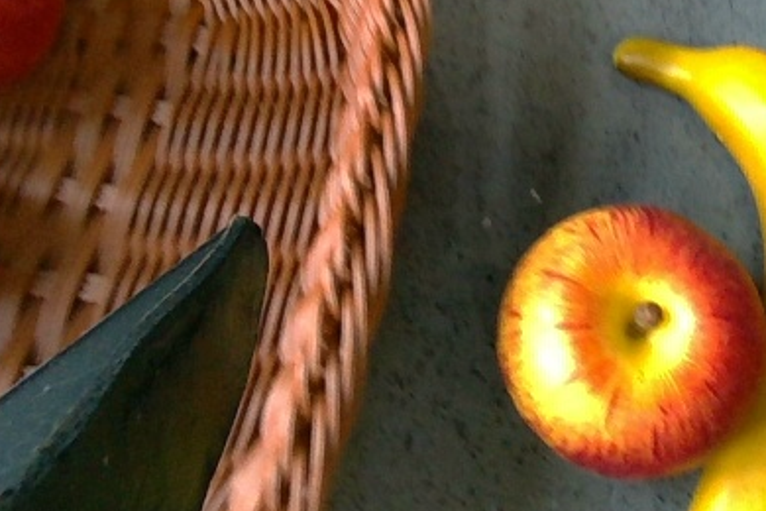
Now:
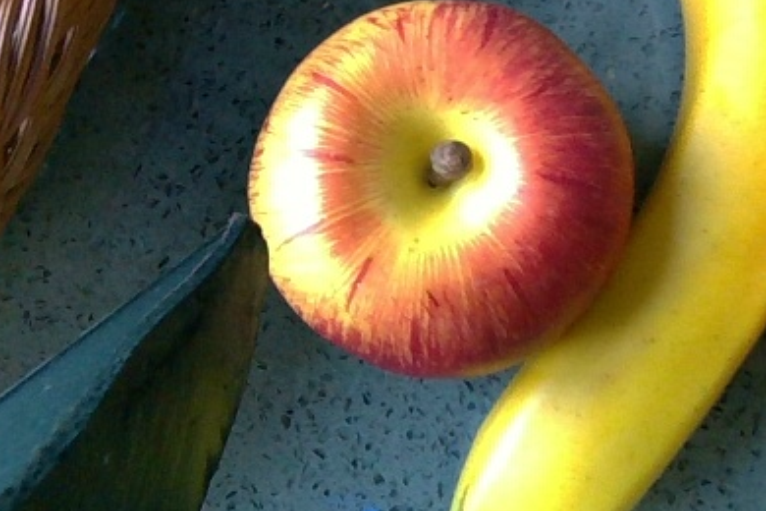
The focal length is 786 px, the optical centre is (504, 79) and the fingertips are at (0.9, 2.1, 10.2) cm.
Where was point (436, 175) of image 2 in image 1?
[638, 328]
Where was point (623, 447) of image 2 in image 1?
out of view
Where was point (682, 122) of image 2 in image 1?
out of view
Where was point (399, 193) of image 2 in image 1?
[620, 344]
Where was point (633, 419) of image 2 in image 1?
out of view
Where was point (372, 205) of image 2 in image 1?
[608, 354]
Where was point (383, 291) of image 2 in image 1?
[630, 411]
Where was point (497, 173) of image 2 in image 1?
[681, 319]
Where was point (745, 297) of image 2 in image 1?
out of view
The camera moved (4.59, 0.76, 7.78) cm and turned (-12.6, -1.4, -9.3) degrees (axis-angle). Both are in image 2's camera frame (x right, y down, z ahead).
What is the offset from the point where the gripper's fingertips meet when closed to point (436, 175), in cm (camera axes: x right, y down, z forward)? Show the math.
Same point in image 1: (638, 328)
Lens distortion: small
With the camera's turn undone = (638, 328) rotated by (12.6, 1.4, 9.3) degrees = (625, 168)
Disparity in x = 625 - 436 = 189 px
Pixels from centre = 625 - 504 = 121 px
Depth = (focal length * move right - pixels from centre * move ahead) / disparity = (786 * 4.59 - 121 * 7.78) / 189 = (3607.74 - 941.38) / 189 = 2666.36 / 189 = 14.1 cm
Right of the camera = (x - centre x) * depth / focal length = (436 - 504) * 14.1 / 786 = -1.2 cm
Down from the camera = (y - centre y) * depth / focal length = (175 - 79) * 14.1 / 786 = 1.7 cm
Offset = (right, down, depth) - fingertips = (-1.2, 1.7, 14.1) - (0.9, 2.1, 10.2) = (-2.1, -0.4, 3.9) cm
Would the fingertips close on that exact spot? no
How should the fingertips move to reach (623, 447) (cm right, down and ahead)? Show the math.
Same point in image 1: out of view, so can't triangulate
Depth by eye: about 14.9 cm
Right of the camera = (x - centre x) * depth / focal length = (623 - 504) * 14.9 / 786 = 2.3 cm
Down from the camera = (y - centre y) * depth / focal length = (447 - 79) * 14.9 / 786 = 7.0 cm
Offset = (right, down, depth) - fingertips = (2.3, 7.0, 14.9) - (0.9, 2.1, 10.2) = (1.4, 4.9, 4.7) cm
Would the fingertips close on that exact spot? no
